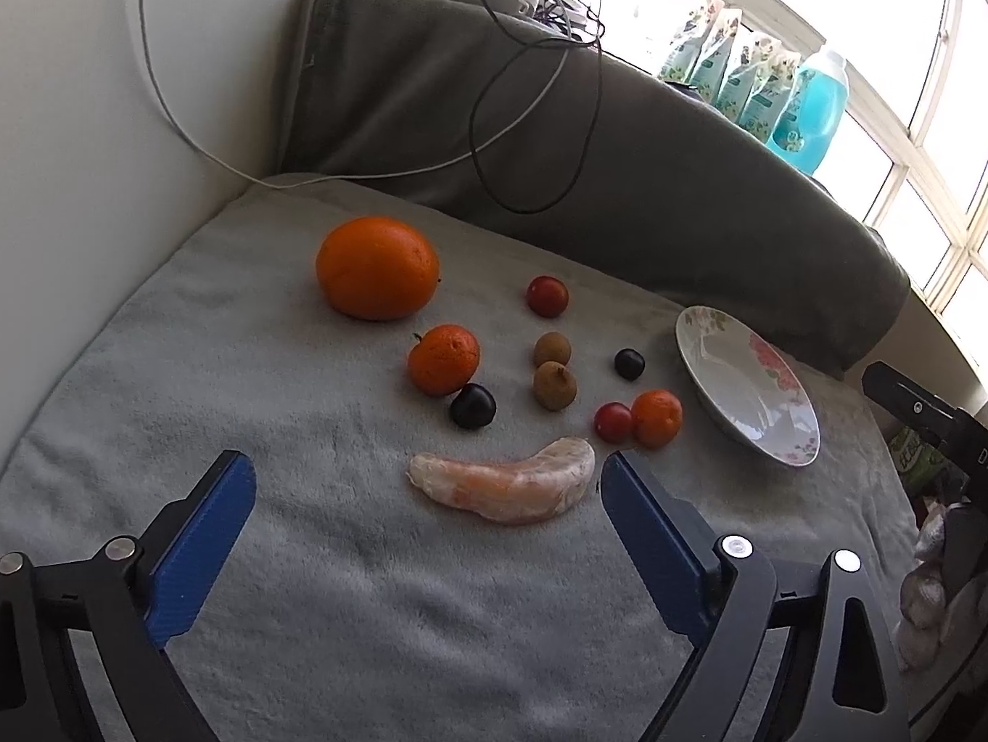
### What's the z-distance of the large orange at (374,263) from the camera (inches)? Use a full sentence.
The large orange at (374,263) lies at roughly 9.8 inches from the camera.

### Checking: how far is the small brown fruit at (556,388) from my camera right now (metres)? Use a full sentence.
Looking through the camera, the small brown fruit at (556,388) is about 0.256 metres away.

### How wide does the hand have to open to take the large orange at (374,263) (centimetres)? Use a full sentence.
The span of the large orange at (374,263) from edge to edge is 7.4 centimetres.

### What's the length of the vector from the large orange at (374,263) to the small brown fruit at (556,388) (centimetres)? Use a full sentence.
The distance separating the large orange at (374,263) and the small brown fruit at (556,388) is roughly 12.9 centimetres.

